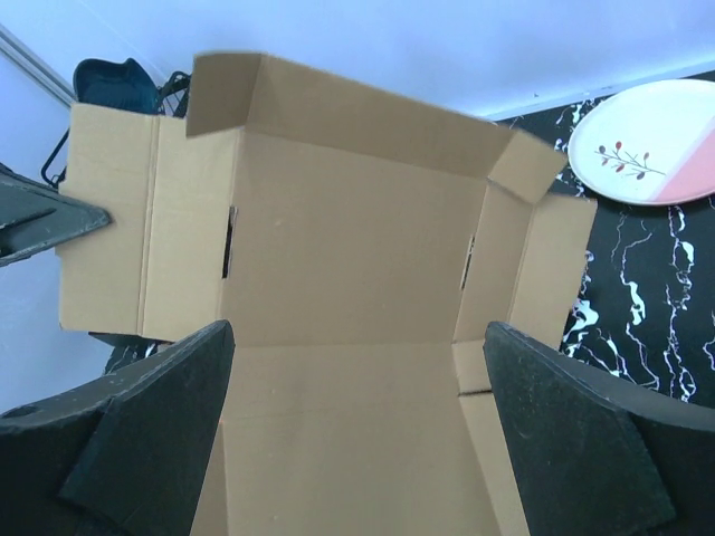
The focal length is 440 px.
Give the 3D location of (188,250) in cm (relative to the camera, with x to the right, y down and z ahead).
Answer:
(-13.4, -1.7, 33.6)

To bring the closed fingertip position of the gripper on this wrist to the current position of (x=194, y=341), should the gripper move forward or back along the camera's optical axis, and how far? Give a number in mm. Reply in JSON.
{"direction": "back", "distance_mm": 28}

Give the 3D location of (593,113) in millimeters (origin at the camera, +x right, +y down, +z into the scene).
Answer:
(329, -226, 615)

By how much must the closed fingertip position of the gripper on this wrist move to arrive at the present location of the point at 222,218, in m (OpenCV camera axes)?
(-0.103, -0.060, 0.179)

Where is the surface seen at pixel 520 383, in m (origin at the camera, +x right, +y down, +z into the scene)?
(0.042, 0.029, 0.116)

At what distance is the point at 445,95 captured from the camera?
72.4 cm

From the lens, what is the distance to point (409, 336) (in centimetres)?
41.1

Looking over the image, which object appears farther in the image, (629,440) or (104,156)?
(104,156)

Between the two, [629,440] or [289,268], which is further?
[289,268]

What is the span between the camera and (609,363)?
458 millimetres

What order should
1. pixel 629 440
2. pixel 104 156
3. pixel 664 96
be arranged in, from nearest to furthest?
pixel 629 440 → pixel 104 156 → pixel 664 96

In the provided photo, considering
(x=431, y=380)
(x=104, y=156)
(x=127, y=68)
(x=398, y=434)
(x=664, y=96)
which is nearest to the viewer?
(x=104, y=156)

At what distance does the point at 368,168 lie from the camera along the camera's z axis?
0.345 meters

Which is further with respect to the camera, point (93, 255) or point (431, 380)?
point (431, 380)

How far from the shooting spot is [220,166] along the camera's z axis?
321mm

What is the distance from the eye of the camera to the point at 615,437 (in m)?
0.073

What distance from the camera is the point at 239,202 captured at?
0.325 m

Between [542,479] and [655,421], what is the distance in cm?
4.7

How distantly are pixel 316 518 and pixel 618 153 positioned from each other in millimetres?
561

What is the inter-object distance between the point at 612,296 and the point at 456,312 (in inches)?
8.01

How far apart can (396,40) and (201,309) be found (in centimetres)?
52.0

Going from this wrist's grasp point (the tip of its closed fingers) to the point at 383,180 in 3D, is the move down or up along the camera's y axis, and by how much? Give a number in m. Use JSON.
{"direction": "up", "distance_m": 0.094}

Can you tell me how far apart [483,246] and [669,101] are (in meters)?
0.392

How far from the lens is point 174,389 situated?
0.340 feet

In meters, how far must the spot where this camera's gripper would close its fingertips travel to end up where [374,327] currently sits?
0.247

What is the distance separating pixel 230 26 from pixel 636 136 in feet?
1.997

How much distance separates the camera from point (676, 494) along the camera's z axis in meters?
0.060
